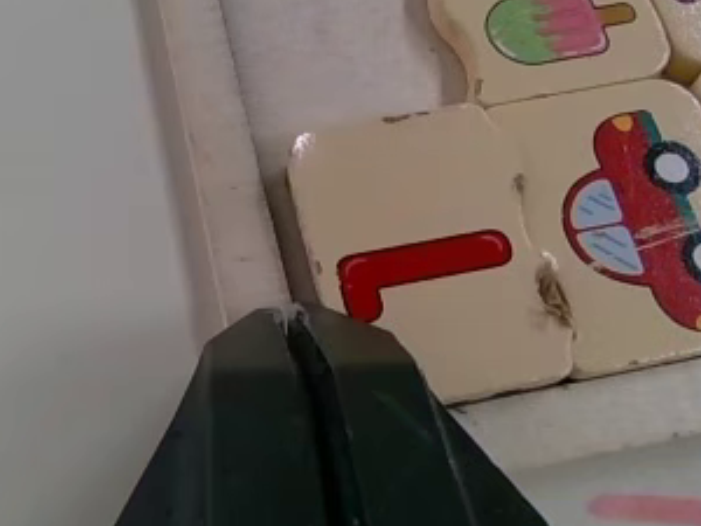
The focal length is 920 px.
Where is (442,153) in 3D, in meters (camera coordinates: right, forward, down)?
(0.011, 0.115, -0.013)

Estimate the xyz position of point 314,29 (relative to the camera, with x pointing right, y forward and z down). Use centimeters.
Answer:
(-0.5, 12.3, -3.1)

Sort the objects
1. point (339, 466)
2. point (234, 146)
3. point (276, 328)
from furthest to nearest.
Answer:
point (234, 146) > point (276, 328) > point (339, 466)

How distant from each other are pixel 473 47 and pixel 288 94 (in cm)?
2.4

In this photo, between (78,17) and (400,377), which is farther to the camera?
(78,17)

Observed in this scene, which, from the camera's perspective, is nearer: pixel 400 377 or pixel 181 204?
pixel 400 377

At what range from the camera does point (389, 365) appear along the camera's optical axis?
0.284ft

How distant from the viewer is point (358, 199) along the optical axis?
0.112 m

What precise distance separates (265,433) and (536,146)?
59mm

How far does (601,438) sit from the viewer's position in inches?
4.23

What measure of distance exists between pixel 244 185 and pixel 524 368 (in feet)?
0.128

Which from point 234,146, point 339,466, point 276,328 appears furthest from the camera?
point 234,146

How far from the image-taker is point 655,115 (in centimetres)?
12.1

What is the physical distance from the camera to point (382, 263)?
108mm

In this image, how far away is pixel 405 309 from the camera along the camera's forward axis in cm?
10.7

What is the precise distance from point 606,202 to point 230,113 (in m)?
0.047

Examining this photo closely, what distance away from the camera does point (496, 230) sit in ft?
0.366

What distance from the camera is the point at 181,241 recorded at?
11.0 cm

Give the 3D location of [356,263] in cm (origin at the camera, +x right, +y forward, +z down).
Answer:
(0.0, 10.8, 0.0)

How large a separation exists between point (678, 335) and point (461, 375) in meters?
0.025

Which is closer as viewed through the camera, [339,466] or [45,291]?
[339,466]

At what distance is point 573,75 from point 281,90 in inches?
1.45

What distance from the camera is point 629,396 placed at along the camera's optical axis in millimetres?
109
